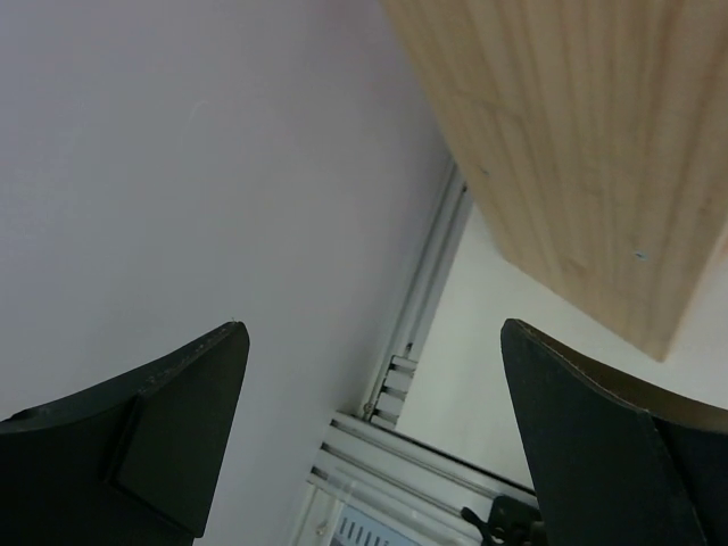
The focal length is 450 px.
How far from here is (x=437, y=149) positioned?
0.625 metres

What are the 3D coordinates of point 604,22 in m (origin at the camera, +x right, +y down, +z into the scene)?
(0.082, -0.088, 0.153)

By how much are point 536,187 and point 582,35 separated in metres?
0.146

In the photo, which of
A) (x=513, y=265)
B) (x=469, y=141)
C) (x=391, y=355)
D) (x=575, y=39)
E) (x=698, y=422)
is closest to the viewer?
(x=698, y=422)

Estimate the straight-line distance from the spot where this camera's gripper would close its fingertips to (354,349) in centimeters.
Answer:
42.2

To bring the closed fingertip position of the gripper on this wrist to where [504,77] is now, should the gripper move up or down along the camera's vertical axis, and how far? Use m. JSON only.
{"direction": "up", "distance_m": 0.119}

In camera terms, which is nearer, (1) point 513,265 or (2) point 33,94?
(2) point 33,94

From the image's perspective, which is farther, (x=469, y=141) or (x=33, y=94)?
(x=469, y=141)

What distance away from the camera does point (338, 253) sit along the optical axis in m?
0.497

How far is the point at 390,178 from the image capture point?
0.548m

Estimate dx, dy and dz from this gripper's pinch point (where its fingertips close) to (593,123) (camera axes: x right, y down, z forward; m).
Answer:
(0.102, -0.088, 0.054)

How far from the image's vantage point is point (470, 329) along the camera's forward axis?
0.524m

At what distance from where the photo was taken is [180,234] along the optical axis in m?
0.334

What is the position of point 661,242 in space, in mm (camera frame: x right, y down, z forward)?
(163, -17, 246)

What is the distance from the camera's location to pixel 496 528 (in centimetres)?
42.8

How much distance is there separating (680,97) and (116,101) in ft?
0.990

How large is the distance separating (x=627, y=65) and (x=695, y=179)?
61 mm

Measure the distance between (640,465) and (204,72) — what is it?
1.146 ft

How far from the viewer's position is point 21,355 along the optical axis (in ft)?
0.875

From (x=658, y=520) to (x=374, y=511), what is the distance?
478 millimetres

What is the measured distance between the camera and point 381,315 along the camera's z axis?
597mm

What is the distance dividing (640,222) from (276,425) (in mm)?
388

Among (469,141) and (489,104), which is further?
(469,141)

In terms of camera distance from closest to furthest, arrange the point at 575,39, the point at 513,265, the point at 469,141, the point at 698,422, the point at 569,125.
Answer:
the point at 698,422, the point at 575,39, the point at 569,125, the point at 469,141, the point at 513,265

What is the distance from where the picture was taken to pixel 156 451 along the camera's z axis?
88mm

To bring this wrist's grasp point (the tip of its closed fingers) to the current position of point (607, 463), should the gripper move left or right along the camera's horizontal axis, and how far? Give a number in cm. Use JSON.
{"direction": "right", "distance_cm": 4.2}

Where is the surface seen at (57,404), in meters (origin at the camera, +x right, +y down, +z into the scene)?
(-0.055, 0.023, 0.077)
